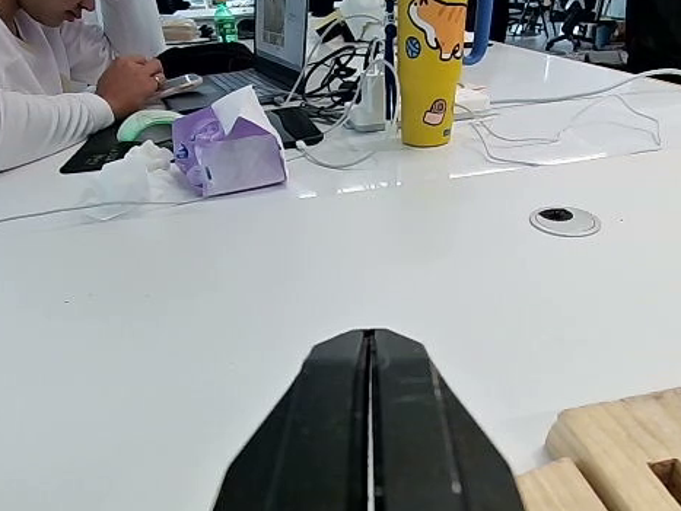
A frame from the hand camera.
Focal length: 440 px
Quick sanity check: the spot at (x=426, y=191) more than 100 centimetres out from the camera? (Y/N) N
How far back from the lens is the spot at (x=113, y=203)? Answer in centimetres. about 49.3 centimetres
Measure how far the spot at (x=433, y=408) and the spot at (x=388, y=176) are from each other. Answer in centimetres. about 47.3 centimetres
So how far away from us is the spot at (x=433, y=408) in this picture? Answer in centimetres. about 6.6 centimetres
